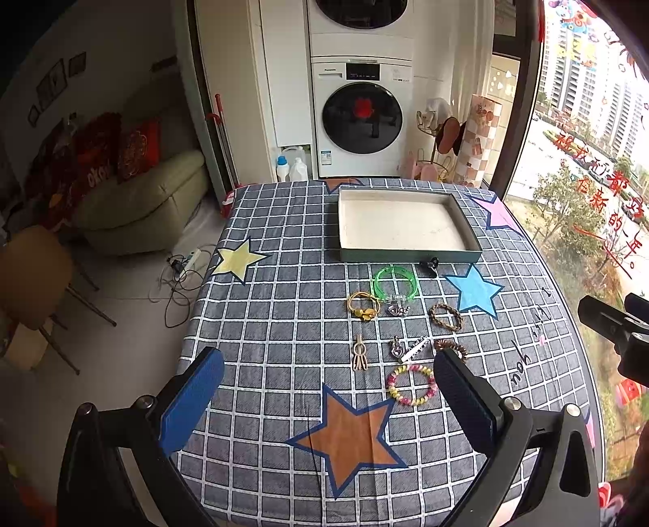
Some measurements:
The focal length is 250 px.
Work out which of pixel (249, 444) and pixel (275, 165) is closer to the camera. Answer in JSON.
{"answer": "pixel (249, 444)"}

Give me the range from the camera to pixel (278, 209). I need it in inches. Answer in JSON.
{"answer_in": 22.9}

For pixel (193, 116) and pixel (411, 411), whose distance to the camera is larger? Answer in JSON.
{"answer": "pixel (193, 116)"}

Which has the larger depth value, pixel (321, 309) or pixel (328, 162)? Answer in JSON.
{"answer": "pixel (328, 162)"}

